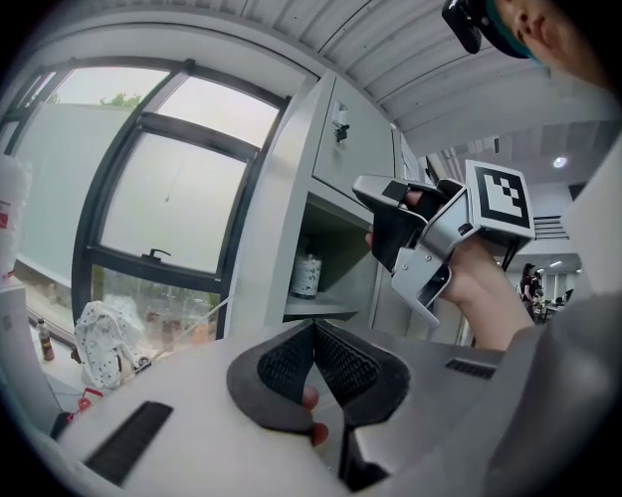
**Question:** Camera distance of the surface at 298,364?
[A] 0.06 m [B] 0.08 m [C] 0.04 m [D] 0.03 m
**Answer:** [B]

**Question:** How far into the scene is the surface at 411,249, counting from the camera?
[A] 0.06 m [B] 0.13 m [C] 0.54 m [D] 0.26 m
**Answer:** [B]

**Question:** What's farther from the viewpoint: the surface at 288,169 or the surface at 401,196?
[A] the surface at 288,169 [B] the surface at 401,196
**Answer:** [A]

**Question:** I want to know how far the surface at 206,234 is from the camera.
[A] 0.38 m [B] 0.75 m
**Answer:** [B]

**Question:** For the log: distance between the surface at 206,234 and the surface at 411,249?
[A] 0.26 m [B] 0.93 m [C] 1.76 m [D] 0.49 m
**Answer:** [B]

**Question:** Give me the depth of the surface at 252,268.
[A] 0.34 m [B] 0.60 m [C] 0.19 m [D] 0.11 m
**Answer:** [A]

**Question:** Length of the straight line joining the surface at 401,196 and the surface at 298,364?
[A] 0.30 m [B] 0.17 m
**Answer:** [B]

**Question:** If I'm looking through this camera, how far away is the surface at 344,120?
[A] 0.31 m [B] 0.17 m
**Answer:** [A]

